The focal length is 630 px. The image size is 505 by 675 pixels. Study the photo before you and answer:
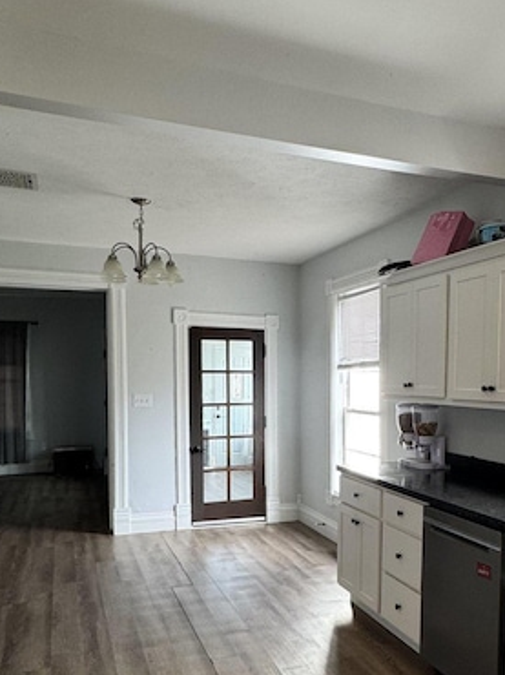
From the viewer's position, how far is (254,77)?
2684 mm

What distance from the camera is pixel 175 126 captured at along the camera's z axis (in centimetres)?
260

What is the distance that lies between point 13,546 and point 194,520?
162 centimetres

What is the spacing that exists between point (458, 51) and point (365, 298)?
2987 millimetres

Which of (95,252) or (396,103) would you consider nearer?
(396,103)

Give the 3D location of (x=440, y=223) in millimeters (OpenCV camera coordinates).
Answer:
(1098, -629, 3615)

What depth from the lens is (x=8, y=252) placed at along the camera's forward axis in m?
5.96

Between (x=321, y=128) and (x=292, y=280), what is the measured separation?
12.8 feet

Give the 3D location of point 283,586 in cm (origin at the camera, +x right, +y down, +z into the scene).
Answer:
(24, 179, 433)

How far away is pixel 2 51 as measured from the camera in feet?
7.98

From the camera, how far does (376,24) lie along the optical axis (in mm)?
2326

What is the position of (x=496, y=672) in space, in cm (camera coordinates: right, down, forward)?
(101, 139, 237)

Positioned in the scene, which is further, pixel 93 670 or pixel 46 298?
pixel 46 298

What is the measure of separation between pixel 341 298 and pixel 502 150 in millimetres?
2618

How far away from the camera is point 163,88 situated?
2564 millimetres

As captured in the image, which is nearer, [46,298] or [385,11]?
[385,11]

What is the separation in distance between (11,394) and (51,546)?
438 cm

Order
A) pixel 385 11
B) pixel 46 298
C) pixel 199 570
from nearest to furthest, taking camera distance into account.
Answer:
1. pixel 385 11
2. pixel 199 570
3. pixel 46 298

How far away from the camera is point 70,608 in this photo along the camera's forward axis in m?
4.03

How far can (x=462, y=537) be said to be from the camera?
2674 mm

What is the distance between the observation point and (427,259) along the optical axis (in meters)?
3.70

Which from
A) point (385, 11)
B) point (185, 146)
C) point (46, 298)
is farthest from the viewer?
point (46, 298)

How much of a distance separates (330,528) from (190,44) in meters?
4.41
